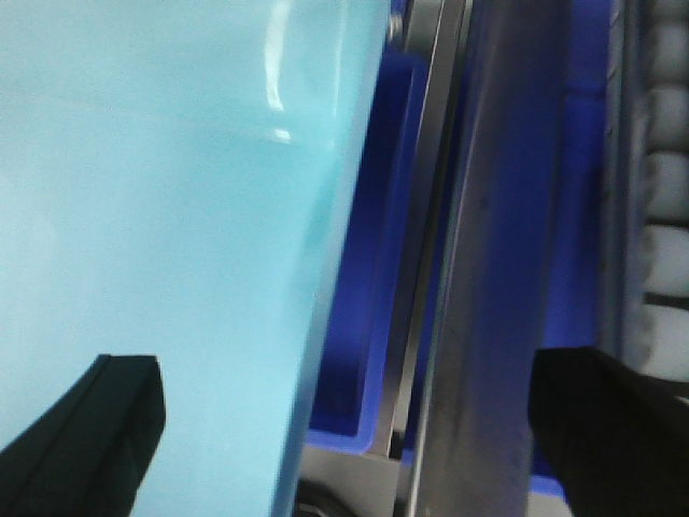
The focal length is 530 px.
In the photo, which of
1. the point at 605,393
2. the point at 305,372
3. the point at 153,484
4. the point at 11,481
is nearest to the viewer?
the point at 11,481

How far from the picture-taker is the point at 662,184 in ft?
0.83

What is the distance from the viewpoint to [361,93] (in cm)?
17.2

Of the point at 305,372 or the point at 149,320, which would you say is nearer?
the point at 305,372

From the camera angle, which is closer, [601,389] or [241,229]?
[601,389]

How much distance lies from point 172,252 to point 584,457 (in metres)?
0.17

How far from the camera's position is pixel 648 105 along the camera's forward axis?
0.27m

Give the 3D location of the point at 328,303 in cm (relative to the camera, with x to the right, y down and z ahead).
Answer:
(-0.4, 1.7, 14.9)

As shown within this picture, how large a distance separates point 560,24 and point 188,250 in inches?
7.67

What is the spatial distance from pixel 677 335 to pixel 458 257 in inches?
4.09

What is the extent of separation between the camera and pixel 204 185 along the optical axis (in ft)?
0.75

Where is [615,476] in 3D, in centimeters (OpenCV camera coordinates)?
(4.2, 3.7, 8.4)

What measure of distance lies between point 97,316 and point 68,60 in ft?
0.38

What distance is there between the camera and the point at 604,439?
8.9 cm

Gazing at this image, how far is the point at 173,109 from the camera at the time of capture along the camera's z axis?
0.23 meters

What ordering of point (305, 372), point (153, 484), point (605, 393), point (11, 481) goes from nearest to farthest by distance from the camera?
point (11, 481)
point (605, 393)
point (305, 372)
point (153, 484)

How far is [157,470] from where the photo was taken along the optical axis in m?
0.21

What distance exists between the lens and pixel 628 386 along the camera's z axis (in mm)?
92

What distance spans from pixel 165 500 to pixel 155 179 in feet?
0.43

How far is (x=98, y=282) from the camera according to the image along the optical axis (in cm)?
22.1

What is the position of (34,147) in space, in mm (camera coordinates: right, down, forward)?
(-135, -41, 235)

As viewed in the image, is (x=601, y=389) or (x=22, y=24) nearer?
(x=601, y=389)

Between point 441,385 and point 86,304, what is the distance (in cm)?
14.7
